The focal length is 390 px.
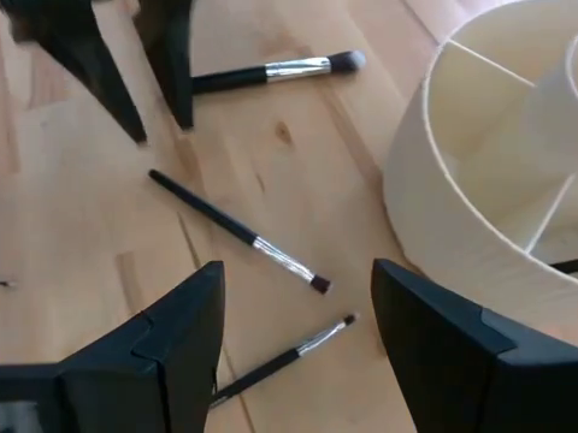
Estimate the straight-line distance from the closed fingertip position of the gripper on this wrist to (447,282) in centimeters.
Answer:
11.7

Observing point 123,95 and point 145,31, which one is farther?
point 145,31

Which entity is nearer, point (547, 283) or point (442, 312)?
point (442, 312)

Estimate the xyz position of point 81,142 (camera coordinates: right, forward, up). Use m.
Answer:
(-0.142, 0.258, 0.051)

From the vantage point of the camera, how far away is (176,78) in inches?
8.01

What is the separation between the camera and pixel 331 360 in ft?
0.713

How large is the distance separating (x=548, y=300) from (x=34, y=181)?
29.0 cm

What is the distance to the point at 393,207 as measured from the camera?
0.721 feet

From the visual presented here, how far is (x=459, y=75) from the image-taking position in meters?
0.190

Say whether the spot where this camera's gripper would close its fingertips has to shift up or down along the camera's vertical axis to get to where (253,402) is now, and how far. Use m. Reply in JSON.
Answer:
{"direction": "down", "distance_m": 0.081}

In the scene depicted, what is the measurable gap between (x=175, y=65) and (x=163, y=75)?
14 mm

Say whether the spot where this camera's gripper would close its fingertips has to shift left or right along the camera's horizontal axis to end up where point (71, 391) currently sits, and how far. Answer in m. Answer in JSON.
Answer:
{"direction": "left", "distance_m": 0.025}

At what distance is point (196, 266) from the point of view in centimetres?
23.2

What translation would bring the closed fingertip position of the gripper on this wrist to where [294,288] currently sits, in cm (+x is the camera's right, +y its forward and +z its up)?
(-0.2, 12.1, -2.4)

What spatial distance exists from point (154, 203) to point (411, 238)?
0.155 meters

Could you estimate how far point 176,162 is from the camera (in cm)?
25.6

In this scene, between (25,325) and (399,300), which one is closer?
(399,300)

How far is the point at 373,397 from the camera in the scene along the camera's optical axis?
0.212 meters

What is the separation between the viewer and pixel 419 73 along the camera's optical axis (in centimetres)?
29.2

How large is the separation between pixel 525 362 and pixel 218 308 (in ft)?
0.203

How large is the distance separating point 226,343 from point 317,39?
0.231 metres

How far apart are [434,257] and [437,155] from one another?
57mm

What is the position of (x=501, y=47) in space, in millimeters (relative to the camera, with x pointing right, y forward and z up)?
(111, 207, 88)

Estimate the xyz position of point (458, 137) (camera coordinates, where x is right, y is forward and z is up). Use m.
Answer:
(0.090, 0.213, 0.042)

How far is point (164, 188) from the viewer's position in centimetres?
24.9

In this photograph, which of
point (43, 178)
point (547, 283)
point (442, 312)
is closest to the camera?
point (442, 312)

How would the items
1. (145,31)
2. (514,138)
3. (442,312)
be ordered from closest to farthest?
(442,312)
(514,138)
(145,31)
